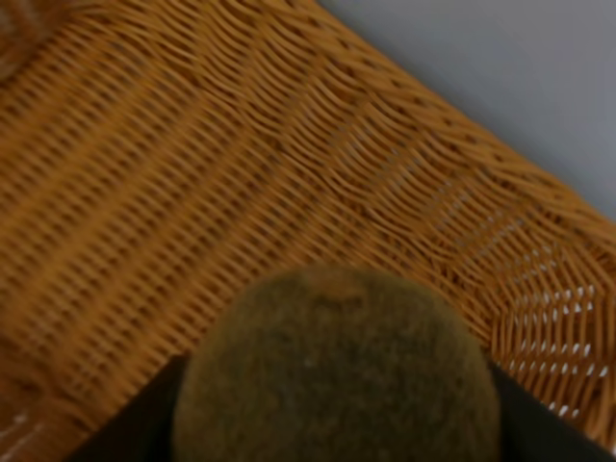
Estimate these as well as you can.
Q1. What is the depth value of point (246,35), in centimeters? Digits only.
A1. 23

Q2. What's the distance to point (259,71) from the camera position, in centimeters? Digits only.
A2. 24

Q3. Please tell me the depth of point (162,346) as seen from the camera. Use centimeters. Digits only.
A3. 23

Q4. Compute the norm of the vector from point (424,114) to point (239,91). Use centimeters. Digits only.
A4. 8

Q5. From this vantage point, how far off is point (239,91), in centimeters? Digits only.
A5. 25

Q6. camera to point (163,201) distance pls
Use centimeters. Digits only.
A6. 24

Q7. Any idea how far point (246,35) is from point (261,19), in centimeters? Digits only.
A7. 1

